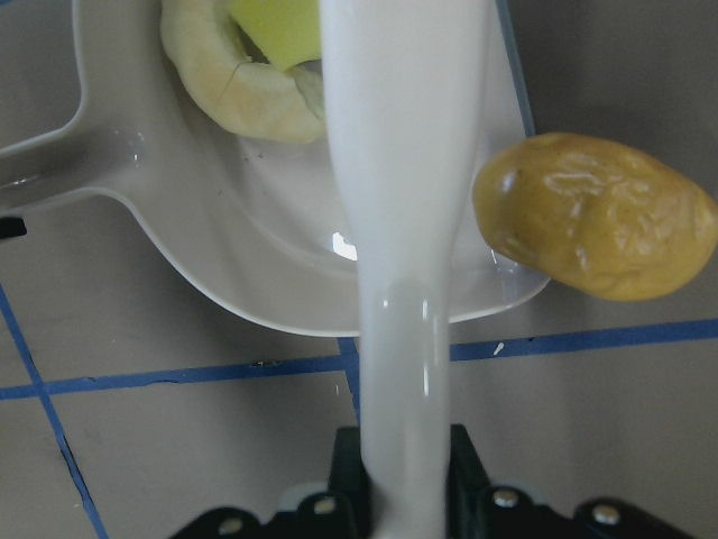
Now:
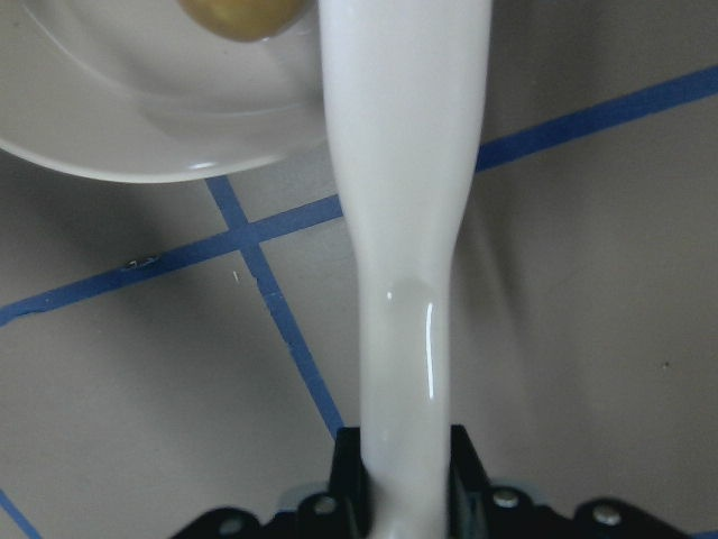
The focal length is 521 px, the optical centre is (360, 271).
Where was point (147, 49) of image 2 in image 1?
[311, 225]
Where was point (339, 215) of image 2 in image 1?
hidden
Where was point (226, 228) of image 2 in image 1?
[338, 353]
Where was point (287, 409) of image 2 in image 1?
hidden
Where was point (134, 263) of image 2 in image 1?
[260, 363]
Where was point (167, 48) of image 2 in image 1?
[326, 227]
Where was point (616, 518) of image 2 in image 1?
on the gripper
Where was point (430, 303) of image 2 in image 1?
moved
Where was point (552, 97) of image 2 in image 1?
[609, 313]
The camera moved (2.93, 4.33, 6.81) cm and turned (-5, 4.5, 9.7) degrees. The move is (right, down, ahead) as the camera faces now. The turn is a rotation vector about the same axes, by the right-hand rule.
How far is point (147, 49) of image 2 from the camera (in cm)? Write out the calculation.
In image 1: (311, 225)
Lens distortion: small
Without the rotation = (311, 225) rotated by (5, -4.5, -9.7) degrees = (258, 191)
Disparity in y = 191 - 49 = 142 px
Pixels from centre = 191 - 271 = -80 px
Depth = (focal length · move down - pixels from centre · move ahead) / disparity = (521 · 4.33 - (-80) · 6.81) / 142 = (2255.93 - (-544.8)) / 142 = 2800.73 / 142 = 19.7 cm
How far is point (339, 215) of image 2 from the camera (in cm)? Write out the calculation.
In image 1: hidden, so can't triangulate
Estimated depth ≈ 22.2 cm
